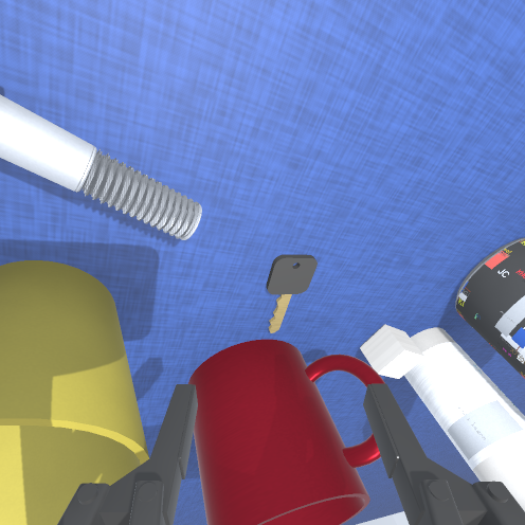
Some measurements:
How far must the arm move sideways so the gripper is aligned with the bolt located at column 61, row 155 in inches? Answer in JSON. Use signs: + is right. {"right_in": -2.5}
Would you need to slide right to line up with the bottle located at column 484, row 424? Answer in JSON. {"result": true}
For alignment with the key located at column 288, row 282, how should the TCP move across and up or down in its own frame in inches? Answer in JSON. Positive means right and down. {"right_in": 0.3, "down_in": -0.3}
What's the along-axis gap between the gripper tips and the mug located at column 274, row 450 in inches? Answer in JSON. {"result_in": 0.5}
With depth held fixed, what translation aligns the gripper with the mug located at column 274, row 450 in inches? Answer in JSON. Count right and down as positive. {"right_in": 0.0, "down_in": 2.0}
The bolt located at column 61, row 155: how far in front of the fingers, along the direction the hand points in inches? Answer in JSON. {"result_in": 0.7}
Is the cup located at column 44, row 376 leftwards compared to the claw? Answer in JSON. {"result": true}
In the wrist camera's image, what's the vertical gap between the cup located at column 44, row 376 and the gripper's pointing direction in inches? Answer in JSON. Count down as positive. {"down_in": -1.2}
